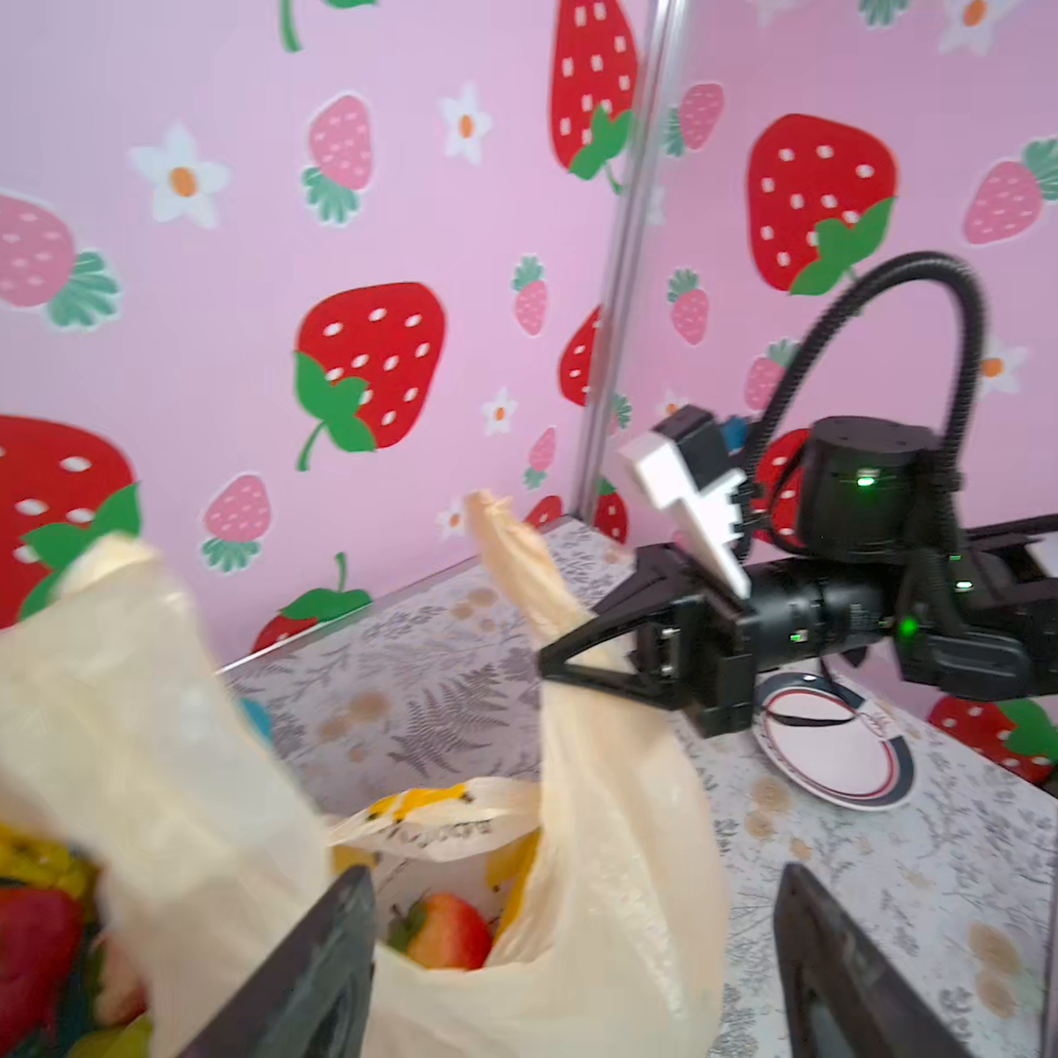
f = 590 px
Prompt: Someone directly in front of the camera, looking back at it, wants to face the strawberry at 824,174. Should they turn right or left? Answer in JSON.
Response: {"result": "left"}

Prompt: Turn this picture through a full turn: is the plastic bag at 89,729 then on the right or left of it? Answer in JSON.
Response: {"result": "left"}

